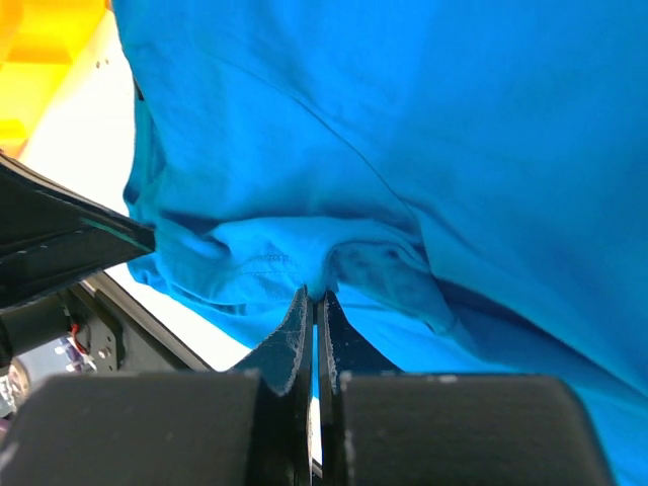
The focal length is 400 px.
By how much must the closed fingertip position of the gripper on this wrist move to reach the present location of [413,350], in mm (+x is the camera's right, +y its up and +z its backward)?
(42, -26, -23)

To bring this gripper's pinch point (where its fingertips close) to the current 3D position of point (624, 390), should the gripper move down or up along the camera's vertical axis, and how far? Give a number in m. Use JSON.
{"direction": "down", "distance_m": 0.026}

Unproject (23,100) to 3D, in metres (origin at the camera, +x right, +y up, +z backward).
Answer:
(-0.226, 0.108, -0.297)

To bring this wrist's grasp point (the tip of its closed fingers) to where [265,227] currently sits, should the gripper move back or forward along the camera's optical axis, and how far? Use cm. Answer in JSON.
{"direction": "forward", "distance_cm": 3.8}

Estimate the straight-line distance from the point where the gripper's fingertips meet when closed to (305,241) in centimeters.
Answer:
3.2

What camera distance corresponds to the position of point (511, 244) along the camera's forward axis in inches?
5.25

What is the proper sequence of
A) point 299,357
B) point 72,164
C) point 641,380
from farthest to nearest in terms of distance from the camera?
point 72,164 → point 641,380 → point 299,357

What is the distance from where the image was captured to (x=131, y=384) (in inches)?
1.32

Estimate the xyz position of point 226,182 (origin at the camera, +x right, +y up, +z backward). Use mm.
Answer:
(-49, 32, -204)

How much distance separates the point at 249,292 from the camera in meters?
0.206

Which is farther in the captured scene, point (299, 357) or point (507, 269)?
point (507, 269)

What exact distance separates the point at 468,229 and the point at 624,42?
66 millimetres

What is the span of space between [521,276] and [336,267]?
0.233 feet

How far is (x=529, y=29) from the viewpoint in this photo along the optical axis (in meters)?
0.113

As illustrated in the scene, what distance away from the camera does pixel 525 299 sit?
0.437ft

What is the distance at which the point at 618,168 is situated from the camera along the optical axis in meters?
0.111

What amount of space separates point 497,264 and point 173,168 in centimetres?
18.0

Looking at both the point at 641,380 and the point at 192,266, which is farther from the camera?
the point at 192,266

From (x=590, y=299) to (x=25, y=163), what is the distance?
473mm

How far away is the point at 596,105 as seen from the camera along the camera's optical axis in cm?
10.9

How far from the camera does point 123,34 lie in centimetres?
19.7

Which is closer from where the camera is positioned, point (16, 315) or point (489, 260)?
point (489, 260)

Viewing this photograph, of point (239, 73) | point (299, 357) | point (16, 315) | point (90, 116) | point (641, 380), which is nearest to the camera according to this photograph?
point (299, 357)

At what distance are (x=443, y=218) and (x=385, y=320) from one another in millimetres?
54

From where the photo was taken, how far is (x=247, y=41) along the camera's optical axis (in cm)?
16.7

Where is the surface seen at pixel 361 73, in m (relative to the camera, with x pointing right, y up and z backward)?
(0.015, 0.064, -0.147)

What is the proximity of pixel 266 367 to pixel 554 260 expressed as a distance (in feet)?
0.333
